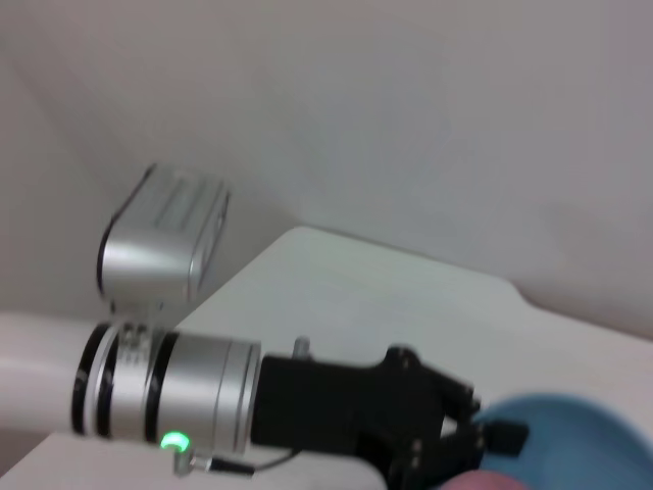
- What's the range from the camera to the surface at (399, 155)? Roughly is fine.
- 60cm
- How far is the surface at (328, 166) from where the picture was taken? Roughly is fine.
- 68cm
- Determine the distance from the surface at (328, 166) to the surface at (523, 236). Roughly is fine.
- 23cm
